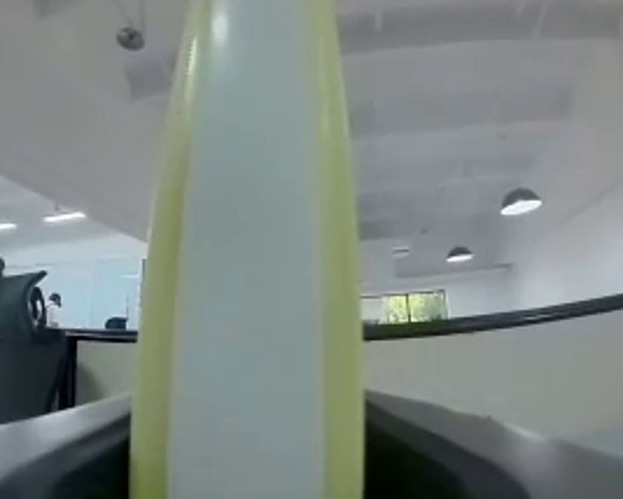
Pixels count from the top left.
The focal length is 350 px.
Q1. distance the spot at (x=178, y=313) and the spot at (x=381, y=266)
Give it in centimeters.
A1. 644.3 centimeters or so.

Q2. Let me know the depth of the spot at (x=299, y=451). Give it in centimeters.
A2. The depth is 7.2 centimeters.

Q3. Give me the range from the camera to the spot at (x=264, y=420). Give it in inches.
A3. It's about 2.8 inches away.

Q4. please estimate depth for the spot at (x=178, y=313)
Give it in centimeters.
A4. I'd say 7.6 centimeters.

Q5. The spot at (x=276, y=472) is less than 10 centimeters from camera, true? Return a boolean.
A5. true

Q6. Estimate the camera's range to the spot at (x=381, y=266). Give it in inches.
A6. The camera is 251.2 inches from the spot at (x=381, y=266).

